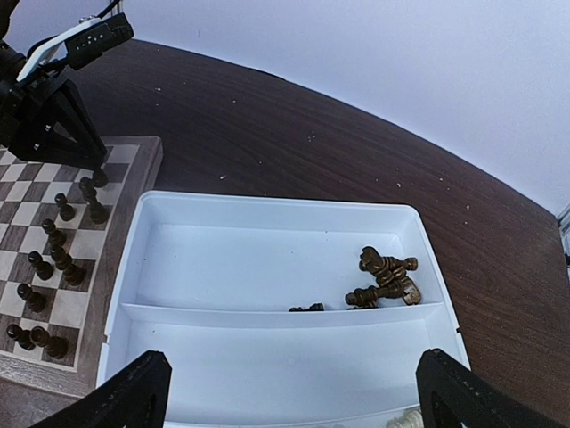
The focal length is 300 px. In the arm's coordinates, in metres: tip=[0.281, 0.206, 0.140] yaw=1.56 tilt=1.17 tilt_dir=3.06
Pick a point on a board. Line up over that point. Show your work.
Board: at (30, 185)
Where the gripper would land: (270, 408)
Gap right in the image: about -0.281 m
Gap up in the image: about 0.169 m
Image right, in the arm's axes = (cos(yaw), sin(yaw)) = (cos(1.56), sin(1.56)) = (0.011, 1.000)
Image up, in the arm's axes = (-sin(yaw), cos(yaw)) = (-1.000, 0.011)
Move = gap right * image right + gap up * image up = -0.281 * (0.011, 1.000) + 0.169 * (-1.000, 0.011) = (-0.172, -0.279) m
Goal = tip + move = (0.281, 0.206) + (-0.172, -0.279) = (0.109, -0.073) m
Length of the move = sqrt((-0.172)^2 + (-0.279)^2) = 0.328 m
Lined up to begin with (within 0.02 m)? 0.328 >= 0.02, so no
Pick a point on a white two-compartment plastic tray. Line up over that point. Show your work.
White two-compartment plastic tray: at (215, 269)
Where the gripper would land: (270, 408)
Gap right in the image: about -0.052 m
Gap up in the image: about 0.114 m
Image right, in the arm's axes = (cos(yaw), sin(yaw)) = (cos(1.56), sin(1.56)) = (0.011, 1.000)
Image up, in the arm's axes = (-sin(yaw), cos(yaw)) = (-1.000, 0.011)
Move = gap right * image right + gap up * image up = -0.052 * (0.011, 1.000) + 0.114 * (-1.000, 0.011) = (-0.115, -0.051) m
Goal = tip + move = (0.281, 0.206) + (-0.115, -0.051) = (0.166, 0.155) m
Length of the move = sqrt((-0.115)^2 + (-0.051)^2) = 0.126 m
Lined up to begin with (within 0.02 m)? 0.126 >= 0.02, so no
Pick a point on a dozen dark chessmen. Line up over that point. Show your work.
Dozen dark chessmen: at (388, 271)
Where the gripper would land: (270, 408)
Gap right in the image: about 0.104 m
Gap up in the image: about 0.116 m
Image right, in the arm's axes = (cos(yaw), sin(yaw)) = (cos(1.56), sin(1.56)) = (0.011, 1.000)
Image up, in the arm's axes = (-sin(yaw), cos(yaw)) = (-1.000, 0.011)
Move = gap right * image right + gap up * image up = 0.104 * (0.011, 1.000) + 0.116 * (-1.000, 0.011) = (-0.115, 0.105) m
Goal = tip + move = (0.281, 0.206) + (-0.115, 0.105) = (0.166, 0.311) m
Length of the move = sqrt((-0.115)^2 + 0.105^2) = 0.156 m
Lined up to begin with (within 0.02 m)? 0.156 >= 0.02, so no
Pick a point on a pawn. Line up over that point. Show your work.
Pawn: at (44, 269)
Where the gripper would land: (270, 408)
Gap right in the image: about -0.194 m
Gap up in the image: about 0.071 m
Image right, in the arm's axes = (cos(yaw), sin(yaw)) = (cos(1.56), sin(1.56)) = (0.011, 1.000)
Image up, in the arm's axes = (-sin(yaw), cos(yaw)) = (-1.000, 0.011)
Move = gap right * image right + gap up * image up = -0.194 * (0.011, 1.000) + 0.071 * (-1.000, 0.011) = (-0.073, -0.193) m
Goal = tip + move = (0.281, 0.206) + (-0.073, -0.193) = (0.208, 0.013) m
Length of the move = sqrt((-0.073)^2 + (-0.193)^2) = 0.206 m
Lined up to begin with (within 0.02 m)? 0.206 >= 0.02, so no
